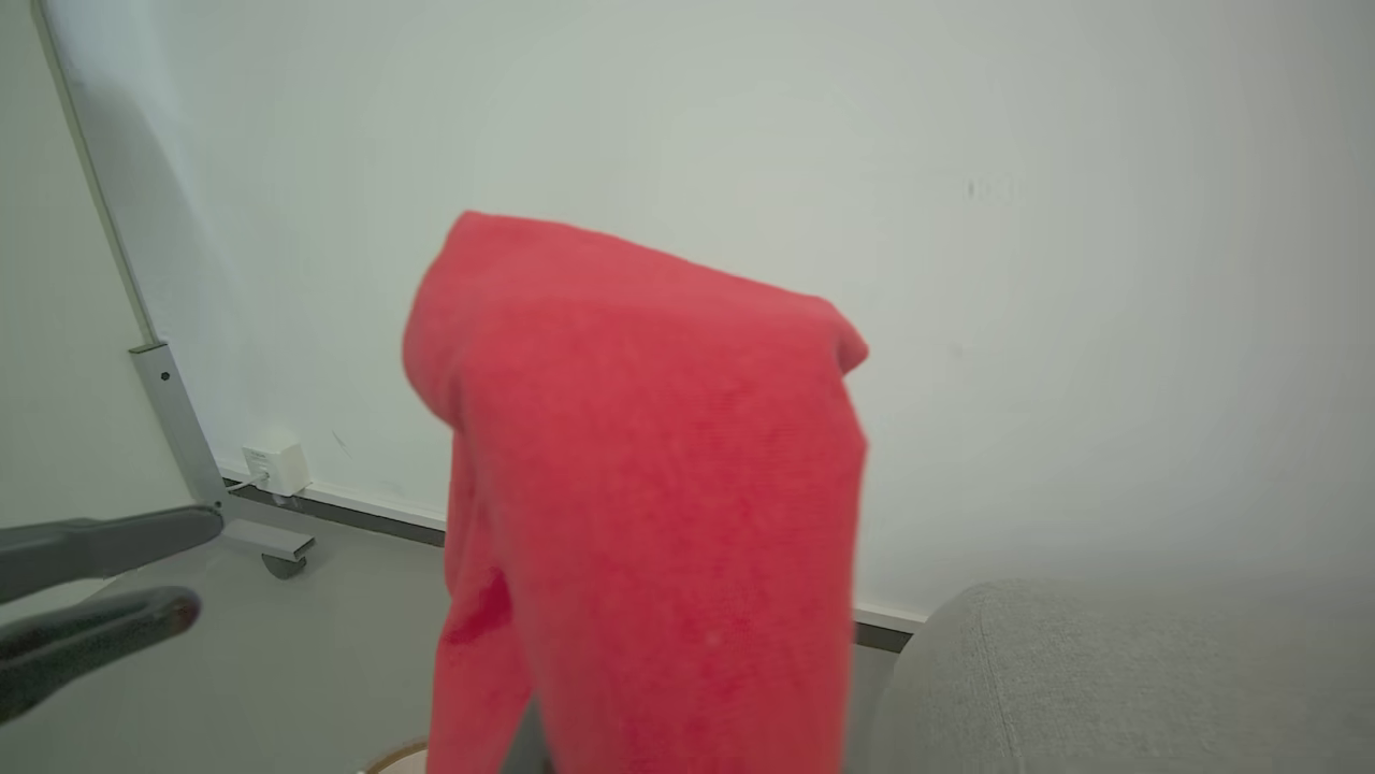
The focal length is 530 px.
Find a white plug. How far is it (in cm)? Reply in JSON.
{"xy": [275, 462], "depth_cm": 89.3}
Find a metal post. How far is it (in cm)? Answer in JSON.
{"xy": [178, 430], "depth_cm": 75.9}
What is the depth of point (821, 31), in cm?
46.5
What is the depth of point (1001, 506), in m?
0.60
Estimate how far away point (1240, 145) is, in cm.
40.7
